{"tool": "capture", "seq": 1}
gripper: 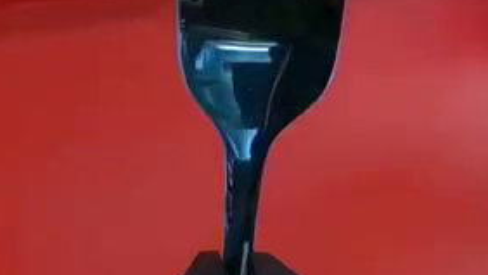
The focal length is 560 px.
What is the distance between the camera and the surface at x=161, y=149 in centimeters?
26.5cm.

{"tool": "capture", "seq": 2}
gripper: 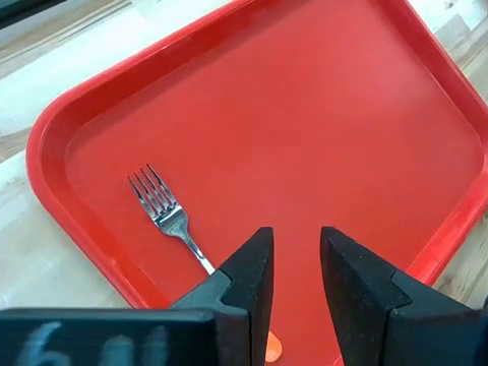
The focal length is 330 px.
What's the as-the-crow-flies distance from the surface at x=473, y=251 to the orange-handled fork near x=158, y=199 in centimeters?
36.7cm.

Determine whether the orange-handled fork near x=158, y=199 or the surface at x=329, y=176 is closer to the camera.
The orange-handled fork near x=158, y=199.

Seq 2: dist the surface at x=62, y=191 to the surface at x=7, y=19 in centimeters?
15.7cm.

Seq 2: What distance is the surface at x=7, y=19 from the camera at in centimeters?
29.2cm.

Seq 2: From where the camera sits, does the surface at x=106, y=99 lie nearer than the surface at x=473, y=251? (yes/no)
Yes.

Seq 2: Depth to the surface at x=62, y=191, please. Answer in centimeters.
26.5cm.

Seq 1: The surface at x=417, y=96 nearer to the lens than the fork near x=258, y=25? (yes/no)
No.

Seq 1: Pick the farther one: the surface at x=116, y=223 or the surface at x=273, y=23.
The surface at x=116, y=223.

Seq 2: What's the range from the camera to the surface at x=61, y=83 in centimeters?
29.4cm.

